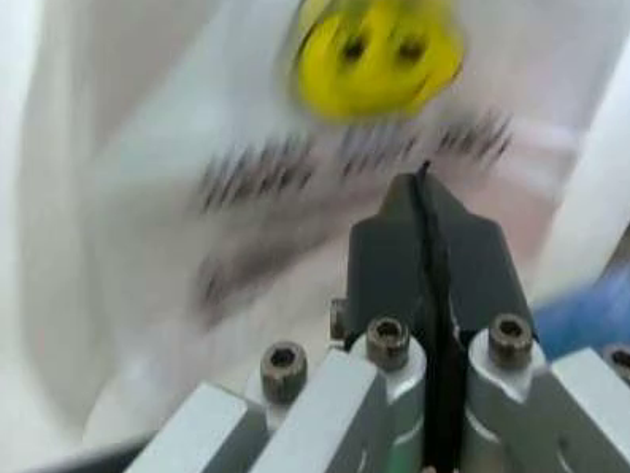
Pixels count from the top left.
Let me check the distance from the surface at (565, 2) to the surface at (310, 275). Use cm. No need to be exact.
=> 22 centimeters
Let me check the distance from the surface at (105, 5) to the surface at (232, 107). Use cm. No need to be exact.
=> 8 centimeters
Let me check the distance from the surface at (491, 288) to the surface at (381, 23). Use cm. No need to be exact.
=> 22 centimeters
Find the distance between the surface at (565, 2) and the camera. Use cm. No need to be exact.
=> 29 centimeters
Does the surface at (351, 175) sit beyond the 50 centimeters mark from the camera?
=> no
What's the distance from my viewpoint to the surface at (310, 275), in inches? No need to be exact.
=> 15 inches
